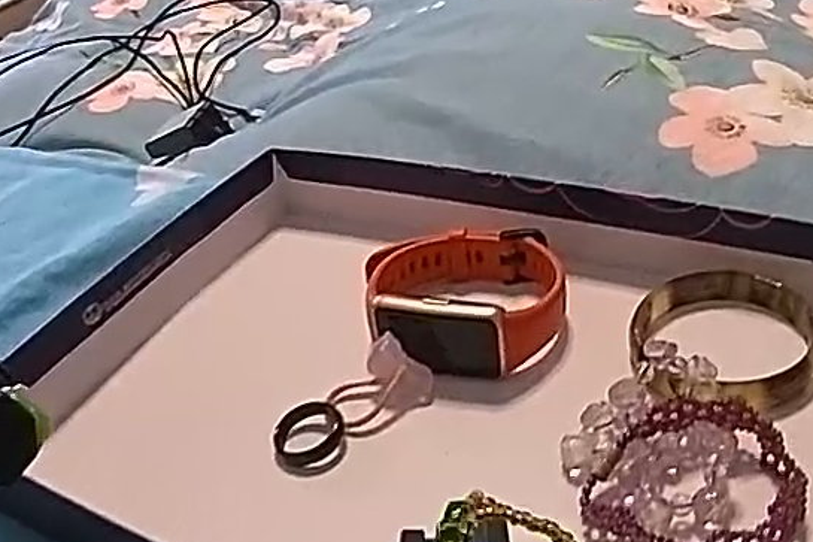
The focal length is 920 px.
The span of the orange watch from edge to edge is 6.1 centimeters.
